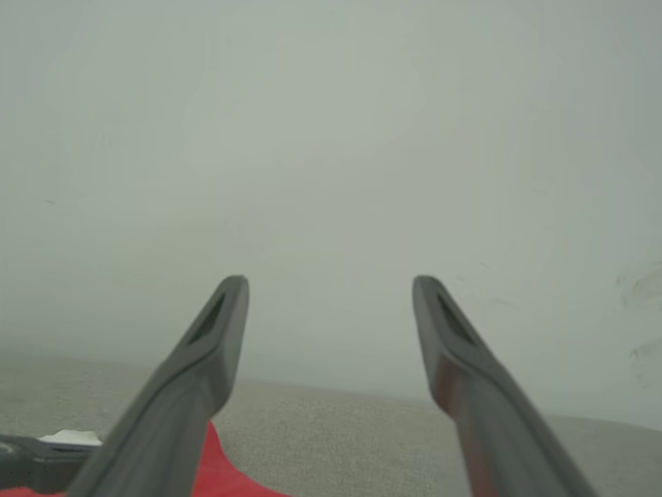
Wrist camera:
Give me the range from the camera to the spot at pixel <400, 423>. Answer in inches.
15.5 in.

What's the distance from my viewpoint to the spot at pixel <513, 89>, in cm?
50.3 cm.

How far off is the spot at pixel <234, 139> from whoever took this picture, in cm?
55.7 cm.

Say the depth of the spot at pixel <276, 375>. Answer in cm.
62.3 cm.

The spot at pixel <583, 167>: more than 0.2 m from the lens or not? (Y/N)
Y.

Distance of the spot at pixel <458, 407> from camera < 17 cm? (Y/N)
Y.

